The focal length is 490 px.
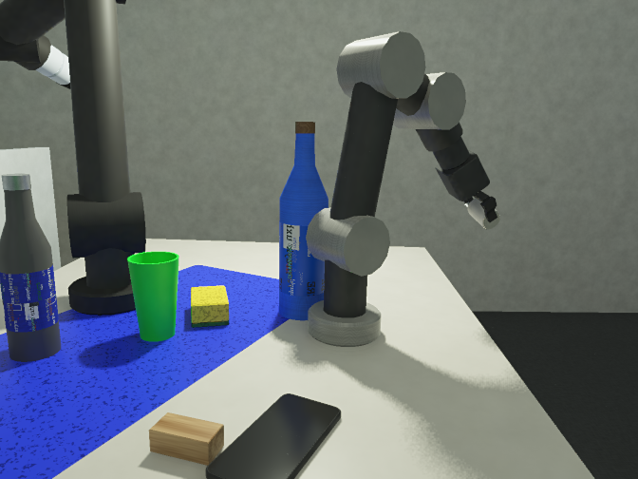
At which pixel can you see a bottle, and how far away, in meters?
(294, 228), 0.729 meters

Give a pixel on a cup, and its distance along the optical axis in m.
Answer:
(155, 293), 0.649 m

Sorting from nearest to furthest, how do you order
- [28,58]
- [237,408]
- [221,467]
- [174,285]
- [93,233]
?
[221,467] < [237,408] < [174,285] < [93,233] < [28,58]

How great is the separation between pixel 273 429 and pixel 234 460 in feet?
0.183

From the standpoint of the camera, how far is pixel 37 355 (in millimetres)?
606

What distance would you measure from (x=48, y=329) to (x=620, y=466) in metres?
1.991

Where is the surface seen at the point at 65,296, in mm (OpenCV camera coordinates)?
(-443, 99, 837)

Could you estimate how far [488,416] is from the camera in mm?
520

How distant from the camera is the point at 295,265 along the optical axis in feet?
2.431

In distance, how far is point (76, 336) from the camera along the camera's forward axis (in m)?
0.677

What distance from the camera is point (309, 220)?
725mm

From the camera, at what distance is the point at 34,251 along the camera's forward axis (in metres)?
0.583

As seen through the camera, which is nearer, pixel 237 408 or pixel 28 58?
pixel 237 408

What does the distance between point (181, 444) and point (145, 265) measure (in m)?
0.273

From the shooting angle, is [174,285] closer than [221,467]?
No

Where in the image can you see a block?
(187, 438)

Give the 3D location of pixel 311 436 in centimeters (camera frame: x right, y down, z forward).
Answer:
(-0.7, 18.7, 46.2)

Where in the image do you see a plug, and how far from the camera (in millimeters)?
(480, 214), 828 millimeters

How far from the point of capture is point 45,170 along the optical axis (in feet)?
4.024

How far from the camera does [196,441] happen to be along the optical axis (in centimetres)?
42.7

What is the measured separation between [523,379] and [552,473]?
216.7cm
